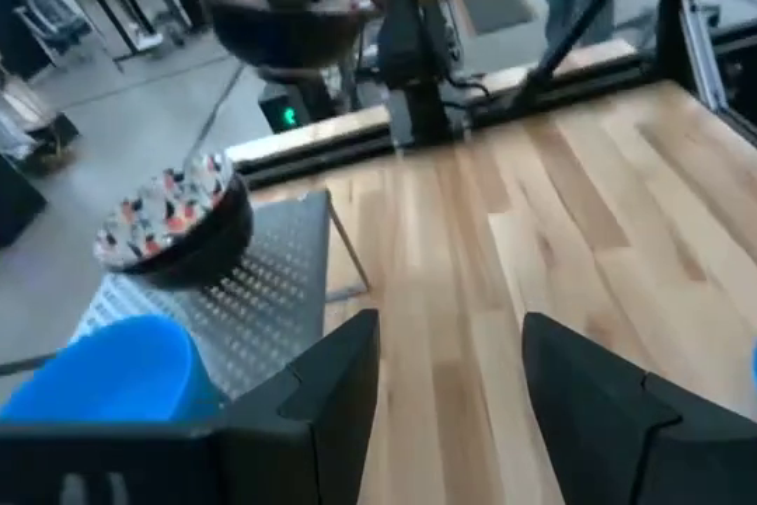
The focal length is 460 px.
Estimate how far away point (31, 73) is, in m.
4.527
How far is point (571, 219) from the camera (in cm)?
52.1
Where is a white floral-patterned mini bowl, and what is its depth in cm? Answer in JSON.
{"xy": [154, 218], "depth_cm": 34.1}
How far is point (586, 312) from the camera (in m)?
0.428
